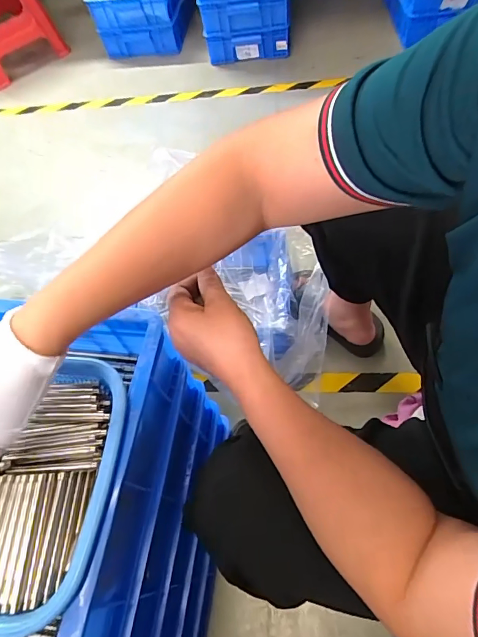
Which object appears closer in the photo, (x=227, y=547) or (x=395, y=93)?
(x=395, y=93)

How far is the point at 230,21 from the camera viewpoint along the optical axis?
131.7 centimetres

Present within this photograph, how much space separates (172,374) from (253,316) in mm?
505

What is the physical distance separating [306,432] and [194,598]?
0.465m

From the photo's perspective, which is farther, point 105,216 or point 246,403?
point 105,216

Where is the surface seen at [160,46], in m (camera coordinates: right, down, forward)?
(-0.289, -1.002, 1.508)

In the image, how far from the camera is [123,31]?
1.461m

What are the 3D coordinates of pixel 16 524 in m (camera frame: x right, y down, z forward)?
(-0.178, 0.165, 0.351)

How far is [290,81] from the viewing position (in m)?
1.359

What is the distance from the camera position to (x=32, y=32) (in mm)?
1470

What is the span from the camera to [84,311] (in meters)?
0.317

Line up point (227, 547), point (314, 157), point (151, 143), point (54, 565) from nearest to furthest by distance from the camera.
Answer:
point (314, 157), point (54, 565), point (227, 547), point (151, 143)

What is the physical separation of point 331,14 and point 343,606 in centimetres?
180.4

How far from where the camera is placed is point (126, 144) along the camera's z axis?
4.375 ft

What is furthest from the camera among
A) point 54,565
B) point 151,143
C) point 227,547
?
point 151,143

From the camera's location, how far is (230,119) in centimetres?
133.6

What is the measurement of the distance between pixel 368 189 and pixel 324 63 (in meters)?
1.416

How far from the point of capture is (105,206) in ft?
4.533

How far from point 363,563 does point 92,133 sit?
140.9cm

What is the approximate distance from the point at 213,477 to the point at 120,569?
0.415ft

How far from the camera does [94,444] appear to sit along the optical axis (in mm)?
374

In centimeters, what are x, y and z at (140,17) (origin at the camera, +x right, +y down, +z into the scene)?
(-33.9, -104.0, 141.4)
